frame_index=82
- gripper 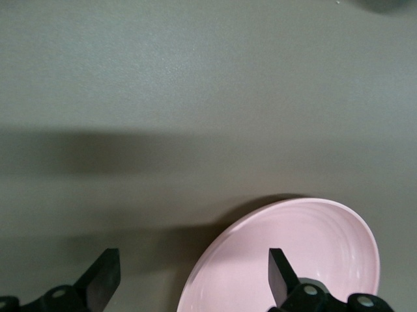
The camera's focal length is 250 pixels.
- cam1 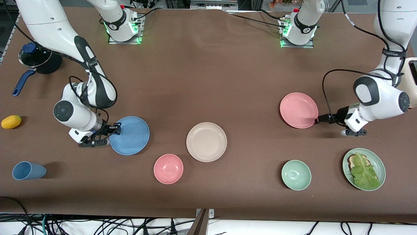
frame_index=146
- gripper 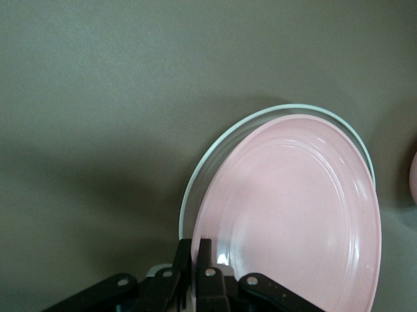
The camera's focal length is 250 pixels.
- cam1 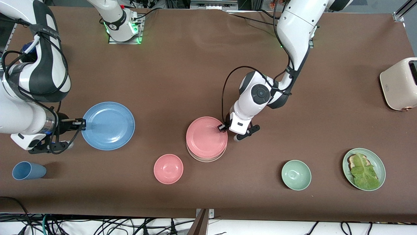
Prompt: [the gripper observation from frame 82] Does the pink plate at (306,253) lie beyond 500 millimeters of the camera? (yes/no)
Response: no

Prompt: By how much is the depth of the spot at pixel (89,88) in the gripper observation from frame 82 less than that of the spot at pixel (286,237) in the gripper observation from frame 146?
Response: 49 millimeters

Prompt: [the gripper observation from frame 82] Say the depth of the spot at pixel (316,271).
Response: 245 millimeters

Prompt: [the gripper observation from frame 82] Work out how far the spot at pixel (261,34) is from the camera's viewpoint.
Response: 185 millimeters

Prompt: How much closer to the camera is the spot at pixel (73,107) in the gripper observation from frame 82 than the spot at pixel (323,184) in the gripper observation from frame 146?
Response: 62 millimeters

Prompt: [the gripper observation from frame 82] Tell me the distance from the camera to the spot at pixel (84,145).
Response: 163 millimeters

